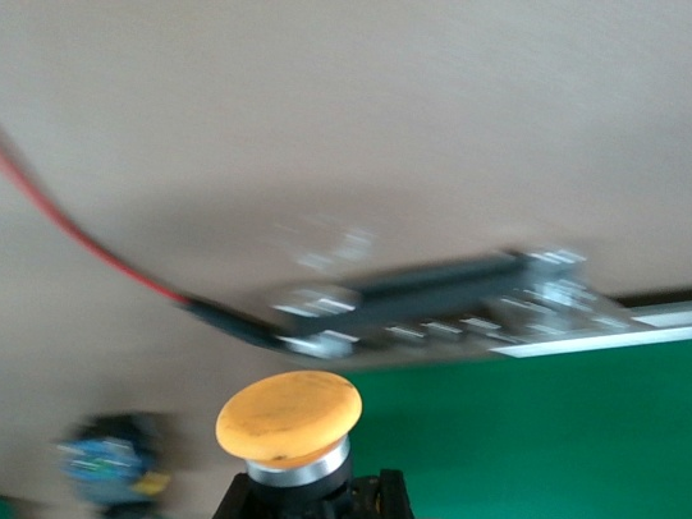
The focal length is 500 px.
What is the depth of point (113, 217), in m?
0.241
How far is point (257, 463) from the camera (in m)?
0.126
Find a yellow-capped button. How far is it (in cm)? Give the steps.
Pixel: (288, 418)
Endpoints: (218, 419), (357, 419)
Span in the image = 357 - 218 = 139 px
True span ≈ 3.6 cm
Depth = focal length × true span / span in the image = 500 × 3.6 / 139 = 12.9 cm
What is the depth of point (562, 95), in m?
0.217
